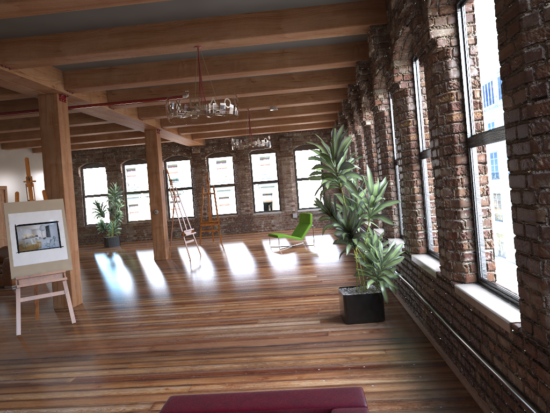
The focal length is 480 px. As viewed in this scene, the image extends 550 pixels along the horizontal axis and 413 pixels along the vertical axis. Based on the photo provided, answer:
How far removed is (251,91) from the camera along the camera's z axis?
318 inches

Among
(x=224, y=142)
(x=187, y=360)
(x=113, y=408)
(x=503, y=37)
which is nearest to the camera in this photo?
(x=503, y=37)

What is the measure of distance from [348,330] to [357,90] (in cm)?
447

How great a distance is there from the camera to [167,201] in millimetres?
16281

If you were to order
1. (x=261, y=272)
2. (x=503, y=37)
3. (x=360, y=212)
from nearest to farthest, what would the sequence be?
1. (x=503, y=37)
2. (x=360, y=212)
3. (x=261, y=272)

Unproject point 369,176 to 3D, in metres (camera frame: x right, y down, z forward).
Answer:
(0.96, -0.08, 4.83)

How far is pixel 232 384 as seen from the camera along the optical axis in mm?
3675

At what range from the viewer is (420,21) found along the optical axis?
366 cm

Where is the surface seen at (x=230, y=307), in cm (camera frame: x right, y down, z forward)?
(-57, 158, 609)

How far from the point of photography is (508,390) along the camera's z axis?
2577mm

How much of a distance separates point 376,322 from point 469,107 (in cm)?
256

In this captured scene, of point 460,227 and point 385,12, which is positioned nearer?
point 460,227

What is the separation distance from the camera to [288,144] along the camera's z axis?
15790 mm

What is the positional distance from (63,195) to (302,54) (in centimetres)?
393

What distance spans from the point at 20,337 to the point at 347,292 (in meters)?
3.77

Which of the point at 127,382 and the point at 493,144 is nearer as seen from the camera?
the point at 493,144

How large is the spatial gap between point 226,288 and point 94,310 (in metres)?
1.91

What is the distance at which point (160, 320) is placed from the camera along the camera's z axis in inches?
226

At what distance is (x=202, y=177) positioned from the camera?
16031 mm

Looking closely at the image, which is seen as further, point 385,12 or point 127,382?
point 385,12

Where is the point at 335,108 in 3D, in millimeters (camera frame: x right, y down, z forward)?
(1385, -1730, 10902)

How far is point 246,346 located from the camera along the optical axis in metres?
4.53

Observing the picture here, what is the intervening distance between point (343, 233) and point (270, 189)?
11189 mm
